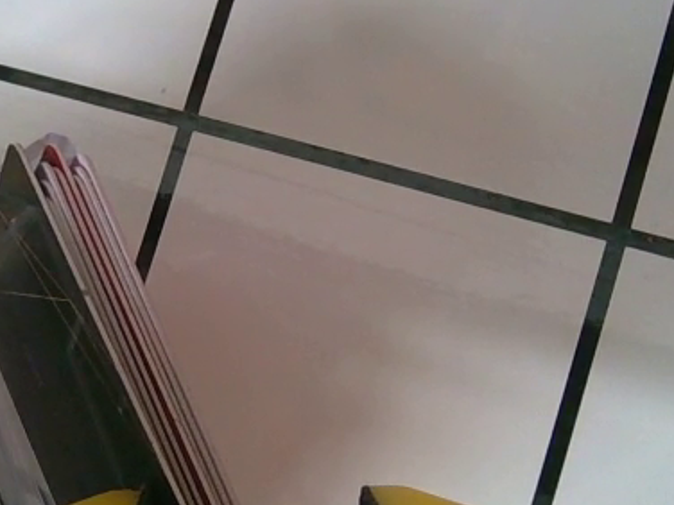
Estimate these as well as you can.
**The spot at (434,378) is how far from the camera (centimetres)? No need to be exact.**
~16 cm

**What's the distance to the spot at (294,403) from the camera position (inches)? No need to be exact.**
~6 in

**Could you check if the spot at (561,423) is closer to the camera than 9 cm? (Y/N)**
N

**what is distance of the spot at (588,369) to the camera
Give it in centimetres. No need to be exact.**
~16 cm

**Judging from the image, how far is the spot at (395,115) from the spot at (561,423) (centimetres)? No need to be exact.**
~8 cm

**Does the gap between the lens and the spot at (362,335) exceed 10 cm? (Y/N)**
Y

